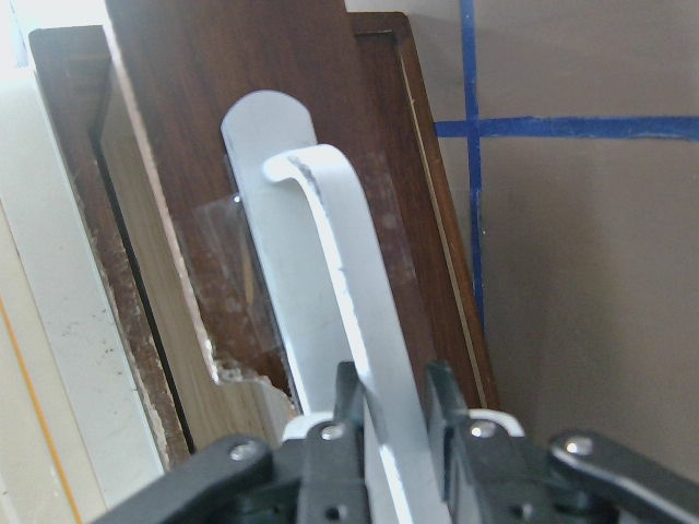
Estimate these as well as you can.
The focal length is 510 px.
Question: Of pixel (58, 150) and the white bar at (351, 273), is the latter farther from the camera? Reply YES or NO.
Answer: NO

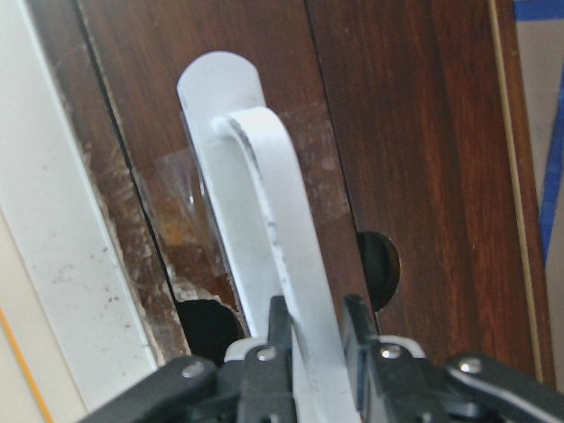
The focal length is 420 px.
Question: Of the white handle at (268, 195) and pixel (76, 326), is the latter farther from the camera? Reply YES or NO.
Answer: YES

